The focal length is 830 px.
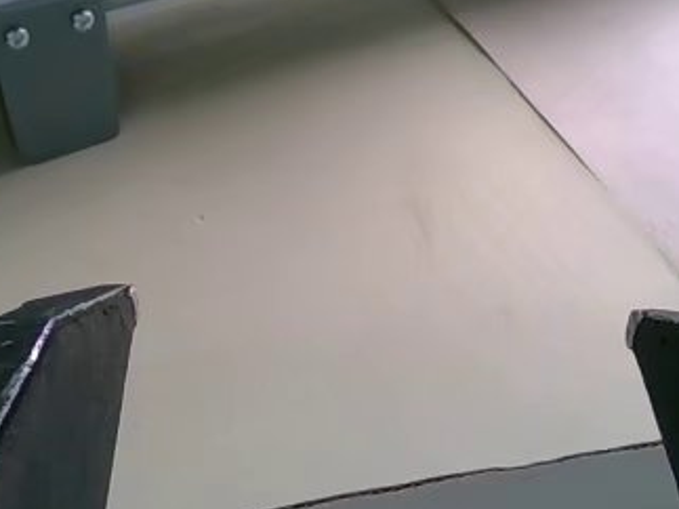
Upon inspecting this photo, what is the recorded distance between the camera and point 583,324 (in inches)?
11.13

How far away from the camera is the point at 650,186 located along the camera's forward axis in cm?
33.8

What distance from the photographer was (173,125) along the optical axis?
322 millimetres

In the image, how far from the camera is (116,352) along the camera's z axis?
9.6 centimetres

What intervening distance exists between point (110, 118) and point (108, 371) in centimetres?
22.1

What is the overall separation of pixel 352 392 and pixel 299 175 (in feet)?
0.318

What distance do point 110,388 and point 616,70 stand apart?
35.4 centimetres

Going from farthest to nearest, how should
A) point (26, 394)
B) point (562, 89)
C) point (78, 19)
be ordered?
point (562, 89), point (78, 19), point (26, 394)

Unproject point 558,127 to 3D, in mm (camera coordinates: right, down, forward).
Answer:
(94, -54, 359)

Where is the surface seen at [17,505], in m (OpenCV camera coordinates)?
(-0.025, 0.020, 0.064)

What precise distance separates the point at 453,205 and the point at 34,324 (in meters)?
0.250

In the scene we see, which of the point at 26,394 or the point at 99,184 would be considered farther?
the point at 99,184

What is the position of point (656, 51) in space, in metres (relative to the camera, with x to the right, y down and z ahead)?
(0.154, -0.099, 0.408)

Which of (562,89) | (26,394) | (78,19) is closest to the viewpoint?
(26,394)

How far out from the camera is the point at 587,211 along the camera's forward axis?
1.057ft

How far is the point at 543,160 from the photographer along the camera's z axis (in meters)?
0.342

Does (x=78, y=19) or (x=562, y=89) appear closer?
(x=78, y=19)

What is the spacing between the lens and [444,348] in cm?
26.8

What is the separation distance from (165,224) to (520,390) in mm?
132

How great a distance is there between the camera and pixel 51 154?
288mm

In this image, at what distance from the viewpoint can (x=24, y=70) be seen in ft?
0.863
